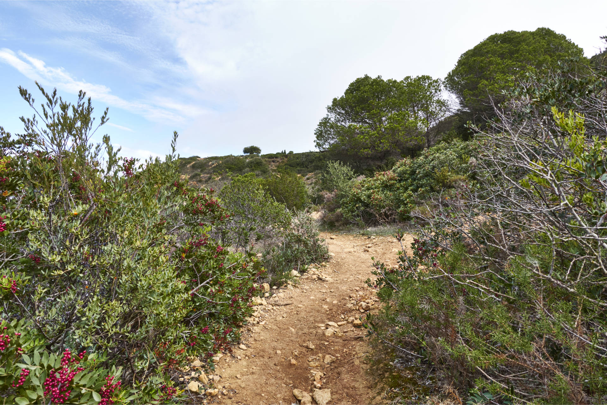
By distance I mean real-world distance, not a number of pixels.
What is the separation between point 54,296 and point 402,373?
306 cm

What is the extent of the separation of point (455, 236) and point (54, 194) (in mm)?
4657

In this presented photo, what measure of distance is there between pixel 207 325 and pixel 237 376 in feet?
2.14

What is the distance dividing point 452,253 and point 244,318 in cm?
293

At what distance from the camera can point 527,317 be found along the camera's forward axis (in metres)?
2.06

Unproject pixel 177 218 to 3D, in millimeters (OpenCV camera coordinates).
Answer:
(-1521, 198, 3477)

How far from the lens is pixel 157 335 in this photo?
2.26 metres

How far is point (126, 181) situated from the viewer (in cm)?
283

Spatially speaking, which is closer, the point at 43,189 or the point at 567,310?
the point at 567,310

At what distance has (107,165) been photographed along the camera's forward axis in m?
2.65

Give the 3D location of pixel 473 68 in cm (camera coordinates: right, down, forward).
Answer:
(1219, -962, 2061)

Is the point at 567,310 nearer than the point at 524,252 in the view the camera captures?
Yes

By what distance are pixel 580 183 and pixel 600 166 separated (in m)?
0.30

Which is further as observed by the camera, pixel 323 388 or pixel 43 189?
pixel 323 388

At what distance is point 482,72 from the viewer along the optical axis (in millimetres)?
20250

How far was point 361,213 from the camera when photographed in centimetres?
1154

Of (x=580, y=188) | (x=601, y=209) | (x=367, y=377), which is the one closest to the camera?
(x=601, y=209)

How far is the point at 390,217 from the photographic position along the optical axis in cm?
1075

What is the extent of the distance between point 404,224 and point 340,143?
1402cm

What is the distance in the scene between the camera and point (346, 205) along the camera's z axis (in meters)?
12.3

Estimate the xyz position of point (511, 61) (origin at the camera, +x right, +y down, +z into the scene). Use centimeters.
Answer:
(1369, -929, 1897)

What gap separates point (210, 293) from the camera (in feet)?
11.0

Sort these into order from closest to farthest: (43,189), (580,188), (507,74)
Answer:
1. (580,188)
2. (43,189)
3. (507,74)
